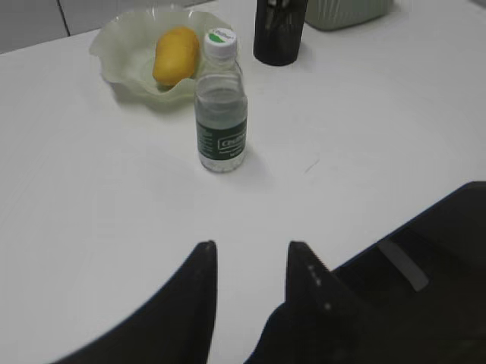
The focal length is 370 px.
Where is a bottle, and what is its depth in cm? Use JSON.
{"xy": [222, 101], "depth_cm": 38.4}
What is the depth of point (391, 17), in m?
0.743
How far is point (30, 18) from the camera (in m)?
0.601
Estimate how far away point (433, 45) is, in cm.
68.2
